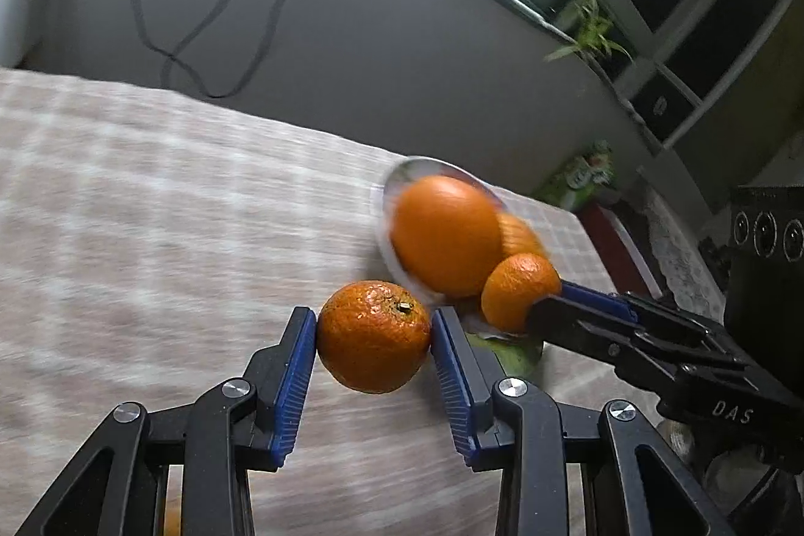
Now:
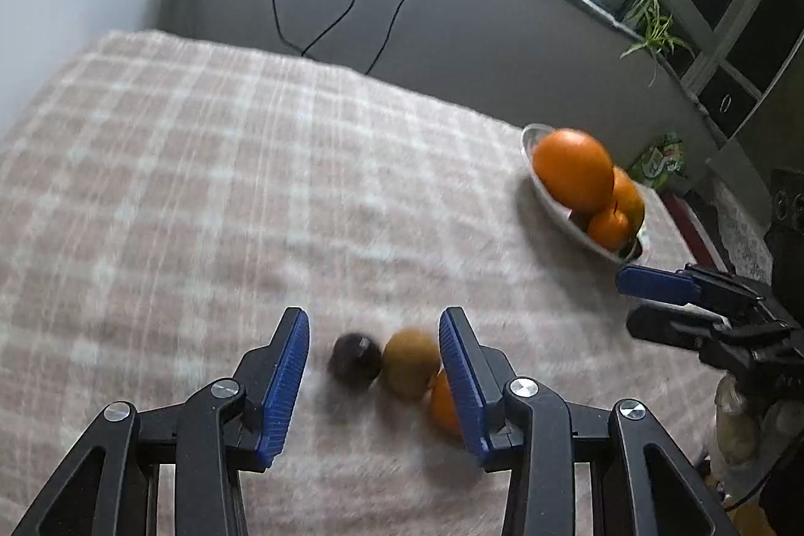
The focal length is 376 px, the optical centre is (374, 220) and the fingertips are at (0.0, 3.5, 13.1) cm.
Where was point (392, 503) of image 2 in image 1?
out of view
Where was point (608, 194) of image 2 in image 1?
[495, 265]
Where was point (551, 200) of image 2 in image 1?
[409, 276]
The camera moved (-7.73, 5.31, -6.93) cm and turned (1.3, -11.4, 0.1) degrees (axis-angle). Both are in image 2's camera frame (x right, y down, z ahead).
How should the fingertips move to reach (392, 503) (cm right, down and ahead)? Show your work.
Match in image 1: out of view, so can't triangulate
Estimated depth ≈ 12.5 cm
Right of the camera ≈ 0.8 cm
Down from the camera ≈ 12.0 cm
Offset = (right, down, depth) - fingertips = (0.8, 12.0, 12.5) - (0.0, 3.5, 13.1) = (0.8, 8.5, -0.6) cm
Would the fingertips close on that exact spot? no
